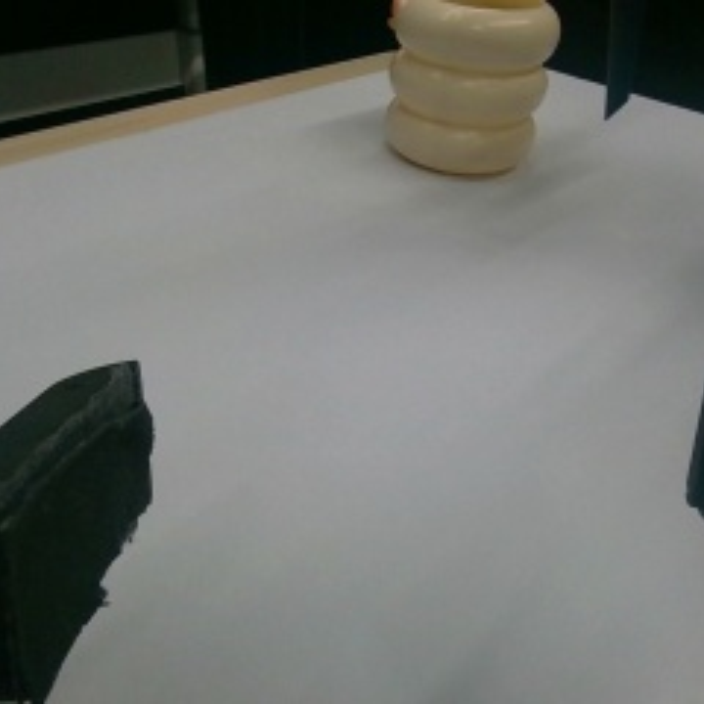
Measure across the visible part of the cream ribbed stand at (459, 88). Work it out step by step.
Physical size ≈ 9.3 cm
Edge pixels: (394, 88), (544, 88)
Size in pixels = 544 - 394 = 150 px
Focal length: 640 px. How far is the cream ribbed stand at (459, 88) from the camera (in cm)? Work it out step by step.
Distance = focal length · physical size / size in pixels = 640 · 9.3 / 150 = 39.7 cm
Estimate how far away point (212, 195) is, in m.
0.38
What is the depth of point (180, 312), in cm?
28.8
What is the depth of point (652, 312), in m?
0.32
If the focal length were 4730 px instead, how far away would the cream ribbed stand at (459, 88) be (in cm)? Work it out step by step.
Distance = focal length · physical size / size in pixels = 4730 · 9.3 / 150 = 293.3 cm
